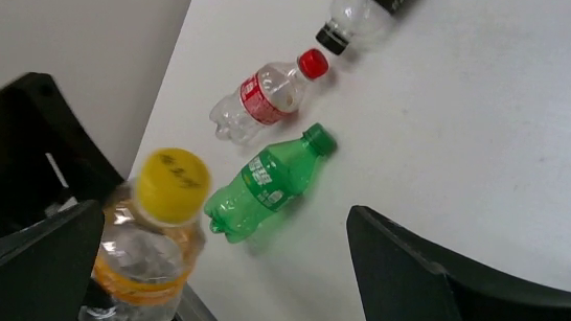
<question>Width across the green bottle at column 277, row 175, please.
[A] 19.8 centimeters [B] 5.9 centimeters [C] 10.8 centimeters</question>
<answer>B</answer>
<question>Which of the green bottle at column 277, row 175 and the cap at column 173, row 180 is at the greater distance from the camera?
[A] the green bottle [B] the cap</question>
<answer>A</answer>
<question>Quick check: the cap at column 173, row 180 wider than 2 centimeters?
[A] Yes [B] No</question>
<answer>A</answer>
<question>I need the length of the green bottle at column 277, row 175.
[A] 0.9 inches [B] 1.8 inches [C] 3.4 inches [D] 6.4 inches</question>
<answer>D</answer>
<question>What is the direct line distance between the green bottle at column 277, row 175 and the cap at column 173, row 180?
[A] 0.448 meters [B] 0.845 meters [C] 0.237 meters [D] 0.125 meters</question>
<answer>C</answer>
